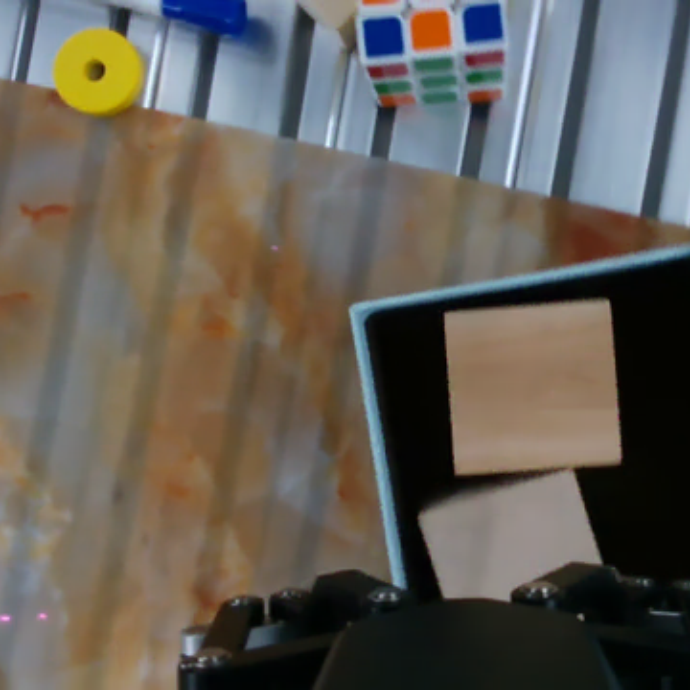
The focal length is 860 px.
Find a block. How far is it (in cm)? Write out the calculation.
Position in the image: (528, 353)
Edge pixels: (450, 394), (615, 381)
Span in the image = sqrt((615 - 450)**2 + (394 - 381)**2) = 166 px
Real span ~ 5.9 cm
Distance from the camera = focal length * real span / span in the image = 860 * 5.9 / 166 = 30.6 cm
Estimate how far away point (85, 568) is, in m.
0.368
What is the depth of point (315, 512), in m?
0.369
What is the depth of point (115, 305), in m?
0.370
